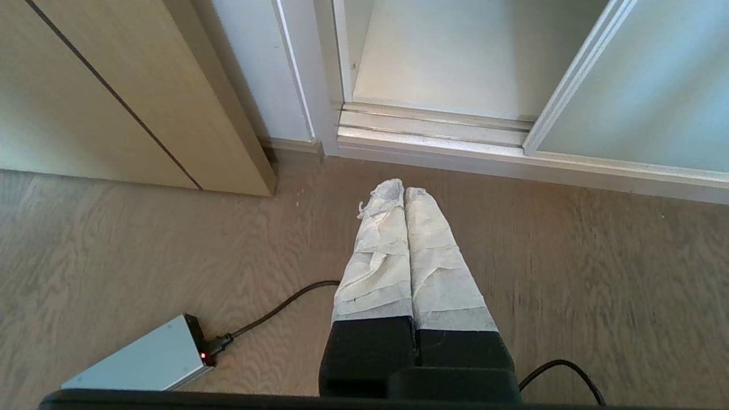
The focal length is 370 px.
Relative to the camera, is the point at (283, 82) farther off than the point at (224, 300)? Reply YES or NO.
NO
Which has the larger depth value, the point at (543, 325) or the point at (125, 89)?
The point at (543, 325) is more distant.
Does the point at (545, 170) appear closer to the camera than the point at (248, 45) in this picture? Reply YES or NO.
NO
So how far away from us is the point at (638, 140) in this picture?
Approximately 667 millimetres.
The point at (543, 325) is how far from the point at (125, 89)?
They're about 773 millimetres apart.
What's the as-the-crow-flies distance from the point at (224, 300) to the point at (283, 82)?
I get 417 millimetres.
